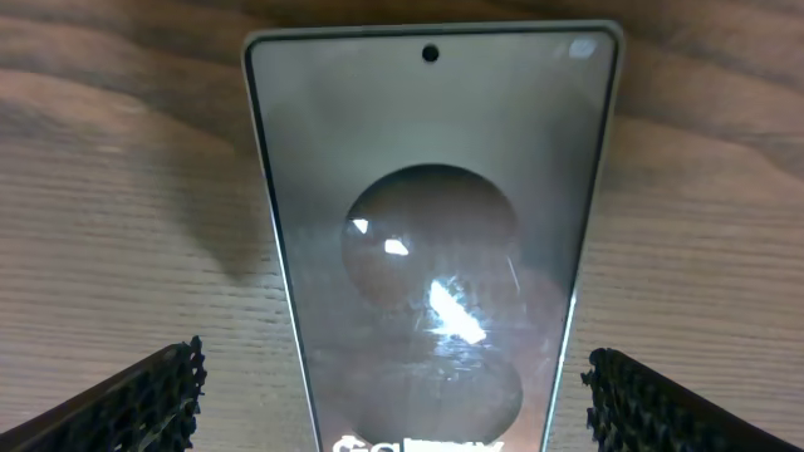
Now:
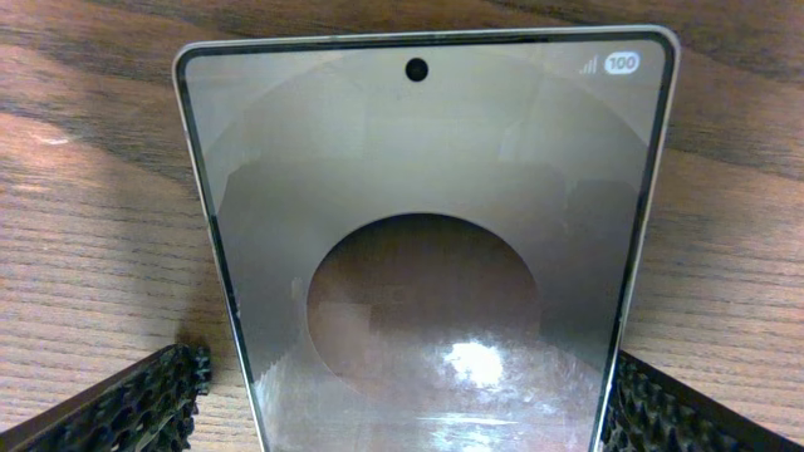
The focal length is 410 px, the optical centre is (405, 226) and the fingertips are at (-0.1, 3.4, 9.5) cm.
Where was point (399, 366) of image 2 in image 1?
[412, 288]
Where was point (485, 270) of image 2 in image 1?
[479, 209]
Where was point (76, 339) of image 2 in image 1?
[143, 277]
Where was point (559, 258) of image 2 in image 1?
[536, 197]
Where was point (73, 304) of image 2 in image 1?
[142, 247]
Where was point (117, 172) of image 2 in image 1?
[182, 136]
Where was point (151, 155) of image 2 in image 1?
[211, 121]
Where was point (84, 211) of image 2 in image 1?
[153, 168]
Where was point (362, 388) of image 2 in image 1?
[382, 307]
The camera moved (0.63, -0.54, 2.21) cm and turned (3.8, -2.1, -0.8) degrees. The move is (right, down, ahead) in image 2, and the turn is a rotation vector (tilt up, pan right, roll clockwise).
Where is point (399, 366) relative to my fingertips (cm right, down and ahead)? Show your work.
In image 1: (412, 288)
Lens distortion: small
Without the rotation = (412, 288) rotated by (-3.8, 2.1, 0.8) degrees = (426, 316)
Shift in y = 316 − 366 = -50 px
Pixels from centre = 316 − 226 = 90 px
Depth = (focal length × move down − pixels from centre × move ahead) / shift = (410 × (-0.54) − 90 × 2.21) / (-50) = (-221.4 − 198.9) / (-50) = -420.3 / (-50) = 8.4 cm
Right of the camera = (x − centre x) × depth / focal length = (399 − 405) × 8.4 / 410 = -0.1 cm
Down from the camera = (y − centre y) × depth / focal length = (366 − 226) × 8.4 / 410 = 2.9 cm
Offset = (right, down, depth) − fingertips = (-0.1, 2.9, 8.4) − (-0.1, 3.4, 9.5) = (0.0, -0.5, -1.1) cm
Between the fingers? yes
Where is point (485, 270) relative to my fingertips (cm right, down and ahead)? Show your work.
In image 1: (479, 209)
Lens distortion: small
Without the rotation = (479, 209) rotated by (-3.8, 2.1, 0.8) degrees = (495, 237)
Shift in y = 237 − 270 = -33 px
Pixels from centre = 237 − 226 = 11 px
Depth = (focal length × move down − pixels from centre × move ahead) / shift = (410 × (-0.54) − 11 × 2.21) / (-33) = (-221.4 − 24.31) / (-33) = -245.71 / (-33) = 7.4 cm
Right of the camera = (x − centre x) × depth / focal length = (485 − 405) × 7.4 / 410 = 1.4 cm
Down from the camera = (y − centre y) × depth / focal length = (270 − 226) × 7.4 / 410 = 0.8 cm
Offset = (right, down, depth) − fingertips = (1.4, 0.8, 7.4) − (-0.1, 3.4, 9.5) = (1.5, -2.6, -2.1) cm
Between the fingers? no
